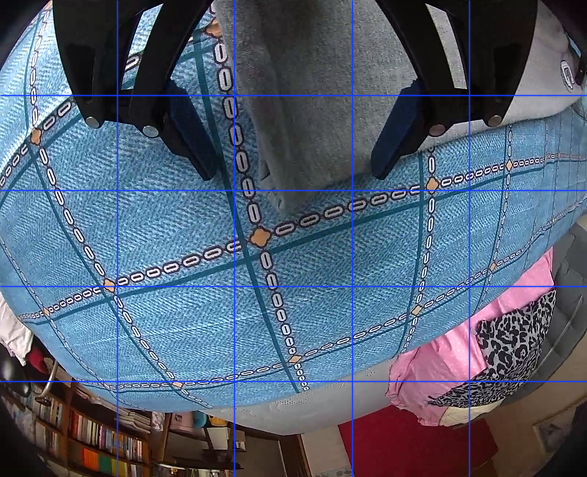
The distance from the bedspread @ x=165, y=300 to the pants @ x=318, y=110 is 157 mm.
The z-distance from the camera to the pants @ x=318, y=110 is 103 mm.
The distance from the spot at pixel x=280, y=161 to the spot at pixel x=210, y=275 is 83 mm.
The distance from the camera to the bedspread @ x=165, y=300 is 139 mm.
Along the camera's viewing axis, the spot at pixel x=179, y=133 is 71 mm out.
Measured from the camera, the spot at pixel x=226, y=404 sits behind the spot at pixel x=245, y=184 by 95 mm.
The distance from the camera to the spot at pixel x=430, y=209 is 149 mm.
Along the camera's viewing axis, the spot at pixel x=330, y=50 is 85 mm out.
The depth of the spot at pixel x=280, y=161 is 109 mm.
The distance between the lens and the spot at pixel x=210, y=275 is 137 mm.
